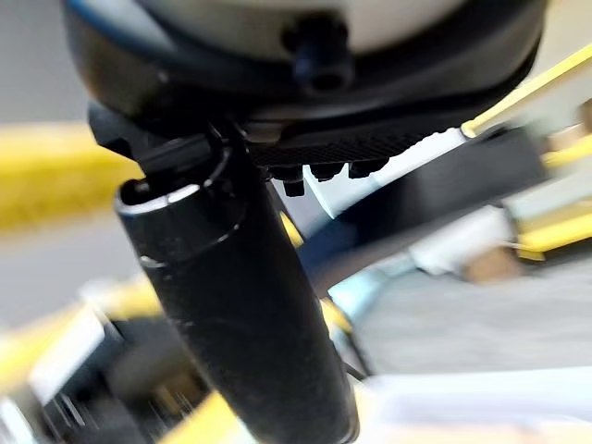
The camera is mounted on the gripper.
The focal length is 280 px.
depth to the point at [382, 130] = 2.5 inches.
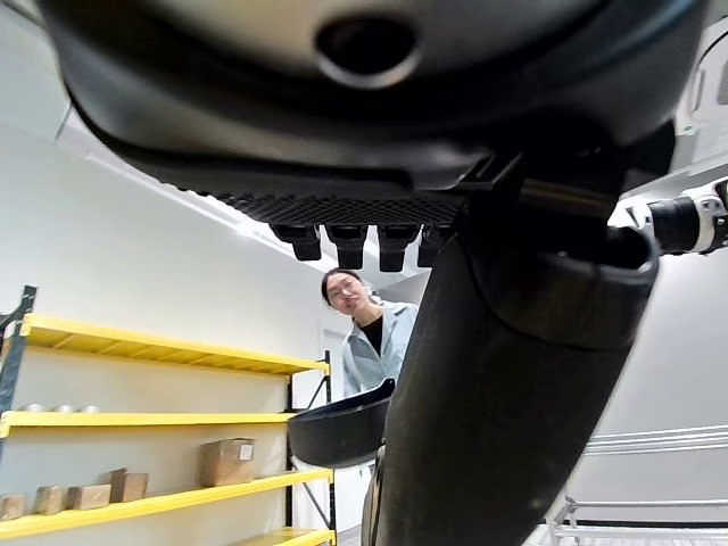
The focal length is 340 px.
depth to the point at [453, 505] = 3.2 inches.
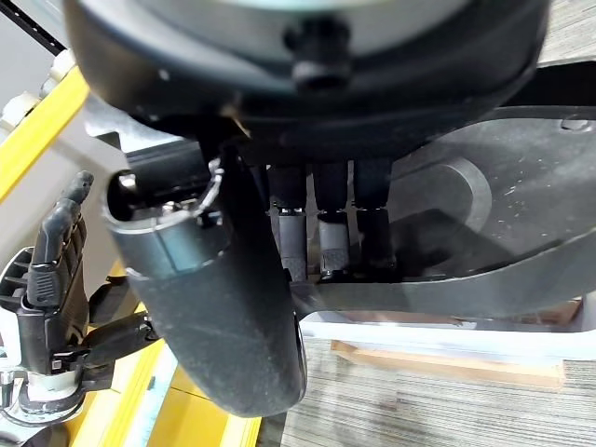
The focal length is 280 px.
depth to the point at [539, 291] = 3.4 inches.
